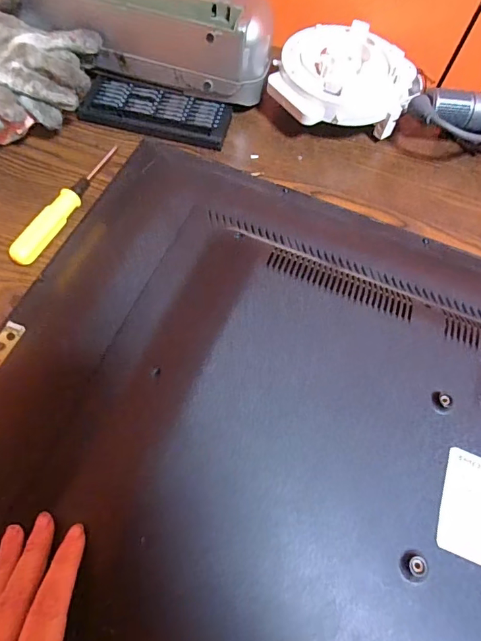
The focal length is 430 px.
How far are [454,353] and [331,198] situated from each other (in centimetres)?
21.6

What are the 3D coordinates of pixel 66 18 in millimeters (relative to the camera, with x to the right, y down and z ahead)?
(-176, -307, 437)

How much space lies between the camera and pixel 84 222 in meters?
0.388

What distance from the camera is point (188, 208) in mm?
366

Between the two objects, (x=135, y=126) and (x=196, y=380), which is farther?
(x=135, y=126)

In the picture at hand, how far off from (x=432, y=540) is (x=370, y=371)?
0.102 m

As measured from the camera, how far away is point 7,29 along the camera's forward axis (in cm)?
40.0

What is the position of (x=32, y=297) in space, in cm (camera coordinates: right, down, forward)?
(-16.7, -1.9, 34.7)

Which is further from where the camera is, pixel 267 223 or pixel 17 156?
pixel 17 156

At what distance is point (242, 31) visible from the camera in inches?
15.97

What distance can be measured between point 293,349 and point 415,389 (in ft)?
0.272

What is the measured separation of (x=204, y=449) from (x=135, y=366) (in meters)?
0.078

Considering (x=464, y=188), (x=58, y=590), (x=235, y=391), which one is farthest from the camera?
(x=464, y=188)

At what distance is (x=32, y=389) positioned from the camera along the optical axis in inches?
11.85

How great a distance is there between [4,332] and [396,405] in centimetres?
29.0

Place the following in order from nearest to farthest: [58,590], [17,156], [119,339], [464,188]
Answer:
[58,590]
[119,339]
[17,156]
[464,188]

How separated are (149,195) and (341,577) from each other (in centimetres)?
31.8

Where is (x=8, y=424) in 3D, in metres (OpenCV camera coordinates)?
(-0.155, 0.070, 0.288)

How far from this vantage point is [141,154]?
1.392ft

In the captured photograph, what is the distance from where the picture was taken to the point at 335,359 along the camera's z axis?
0.940 ft

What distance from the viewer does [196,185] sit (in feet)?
1.261

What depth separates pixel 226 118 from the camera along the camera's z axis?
1.534ft

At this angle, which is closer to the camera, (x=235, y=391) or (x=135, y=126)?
(x=235, y=391)
